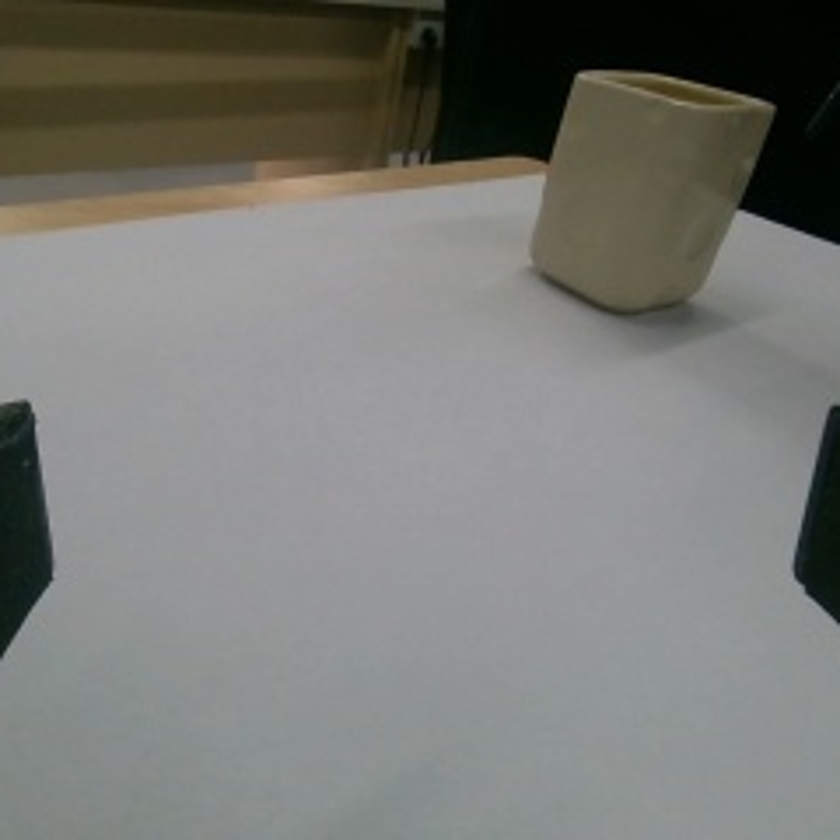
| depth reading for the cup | 36.9 centimeters. |
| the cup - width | 9.8 centimeters. |
